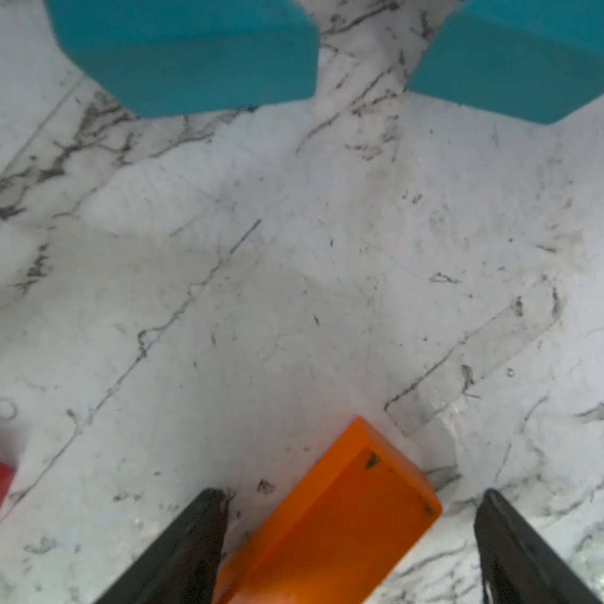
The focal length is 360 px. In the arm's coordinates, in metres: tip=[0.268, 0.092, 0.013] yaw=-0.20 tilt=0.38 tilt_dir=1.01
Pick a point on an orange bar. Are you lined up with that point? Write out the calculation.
Orange bar: pixel (338, 532)
Spot straight below the gripper: (357, 517)
Gap right in the image: about -0.006 m
Gap up in the image: about 0.003 m
Image right, in the arm's axes = (cos(yaw), sin(yaw)) = (cos(-0.20), sin(-0.20)) = (0.980, -0.199)
Image up, in the arm's axes = (-sin(yaw), cos(yaw)) = (0.199, 0.980)
Move = gap right * image right + gap up * image up = -0.006 * (0.980, -0.199) + 0.003 * (0.199, 0.980) = (-0.005, 0.004) m
New position = tip + move = (0.268, 0.092) + (-0.005, 0.004) = (0.263, 0.096) m
Distance to move = sqrt((-0.005)^2 + 0.004^2) = 0.006 m
Lined up (within 0.02 m)? 0.006 < 0.02, so yes
